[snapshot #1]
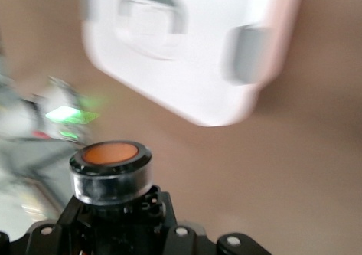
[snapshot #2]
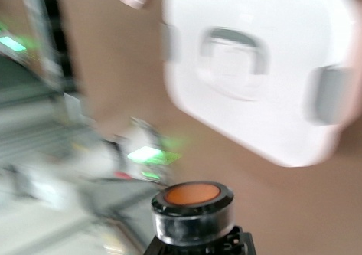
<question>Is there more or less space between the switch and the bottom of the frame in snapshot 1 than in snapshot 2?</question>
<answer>more</answer>
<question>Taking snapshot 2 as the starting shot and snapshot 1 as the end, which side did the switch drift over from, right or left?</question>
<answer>right</answer>
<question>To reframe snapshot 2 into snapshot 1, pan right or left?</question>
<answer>right</answer>
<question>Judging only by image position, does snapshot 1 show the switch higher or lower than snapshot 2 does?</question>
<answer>higher</answer>
